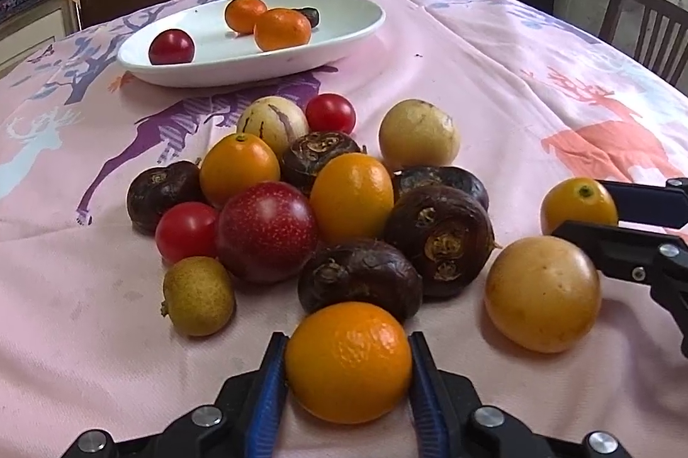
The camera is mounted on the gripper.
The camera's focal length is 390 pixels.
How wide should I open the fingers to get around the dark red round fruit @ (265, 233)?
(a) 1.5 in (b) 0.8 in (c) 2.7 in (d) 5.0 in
a
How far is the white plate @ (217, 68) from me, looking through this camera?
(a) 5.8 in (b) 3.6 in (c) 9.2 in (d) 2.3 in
c
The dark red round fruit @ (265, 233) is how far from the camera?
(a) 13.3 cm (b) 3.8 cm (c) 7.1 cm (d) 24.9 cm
a
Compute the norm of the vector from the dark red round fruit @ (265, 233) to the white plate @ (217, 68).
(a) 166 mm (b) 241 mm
a
